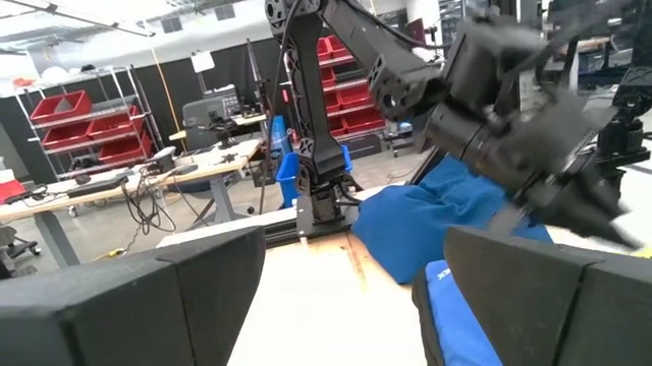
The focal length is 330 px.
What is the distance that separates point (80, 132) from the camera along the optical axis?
3.825 meters

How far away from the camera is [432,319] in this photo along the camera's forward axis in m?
0.306

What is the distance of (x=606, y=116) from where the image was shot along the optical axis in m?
0.277

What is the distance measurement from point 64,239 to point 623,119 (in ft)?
9.499

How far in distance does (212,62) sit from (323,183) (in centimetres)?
416.2

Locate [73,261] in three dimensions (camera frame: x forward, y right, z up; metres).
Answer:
(2.285, -1.787, -0.534)

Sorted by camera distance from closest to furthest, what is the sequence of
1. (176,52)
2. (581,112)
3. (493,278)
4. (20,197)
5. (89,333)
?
(89,333), (493,278), (581,112), (20,197), (176,52)

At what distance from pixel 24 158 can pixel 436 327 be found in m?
5.171

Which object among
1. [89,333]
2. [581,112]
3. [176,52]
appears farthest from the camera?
[176,52]

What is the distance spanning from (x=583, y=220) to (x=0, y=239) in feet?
10.248

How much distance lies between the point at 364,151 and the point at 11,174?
3.151 metres

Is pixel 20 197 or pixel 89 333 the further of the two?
pixel 20 197

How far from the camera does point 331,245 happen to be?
59.2cm

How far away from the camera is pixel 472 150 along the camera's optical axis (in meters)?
0.319

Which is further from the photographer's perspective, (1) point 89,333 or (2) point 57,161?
(2) point 57,161

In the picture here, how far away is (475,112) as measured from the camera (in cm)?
31.7

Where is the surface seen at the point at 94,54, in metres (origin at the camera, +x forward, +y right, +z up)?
(4.056, -2.918, 1.639)

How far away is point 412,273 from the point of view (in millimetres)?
439

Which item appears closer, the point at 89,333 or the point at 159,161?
the point at 89,333

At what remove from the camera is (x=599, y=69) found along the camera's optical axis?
14.598 feet

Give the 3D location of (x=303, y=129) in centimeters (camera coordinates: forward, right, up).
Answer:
(57.1, -4.4, 9.7)

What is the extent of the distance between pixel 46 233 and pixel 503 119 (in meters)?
2.721

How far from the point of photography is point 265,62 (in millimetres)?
3915
